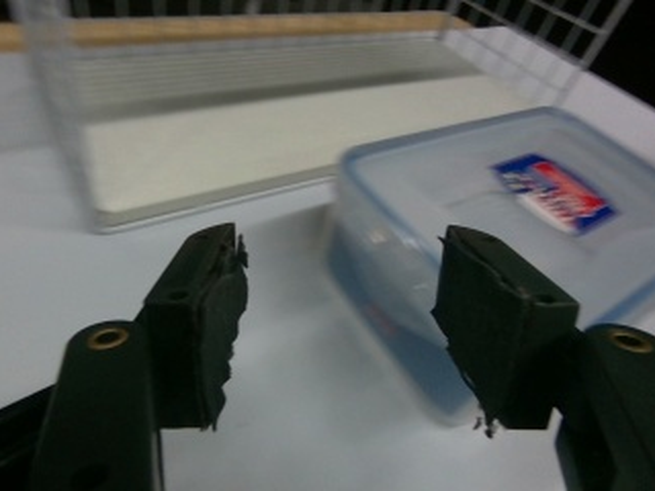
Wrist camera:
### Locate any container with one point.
518,215

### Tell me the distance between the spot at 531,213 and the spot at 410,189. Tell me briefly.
5.8 centimetres or so.

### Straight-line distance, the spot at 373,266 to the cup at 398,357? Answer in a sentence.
I'd need a view that shows the cup, and this one doesn't.

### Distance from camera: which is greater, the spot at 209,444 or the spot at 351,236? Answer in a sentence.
The spot at 351,236 lies farther out.

